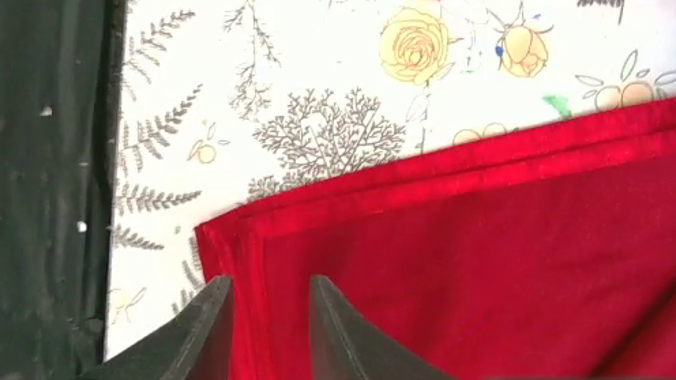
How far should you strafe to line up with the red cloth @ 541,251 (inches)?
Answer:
Right: 4.0 inches
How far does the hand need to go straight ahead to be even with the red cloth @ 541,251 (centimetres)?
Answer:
3.9 centimetres
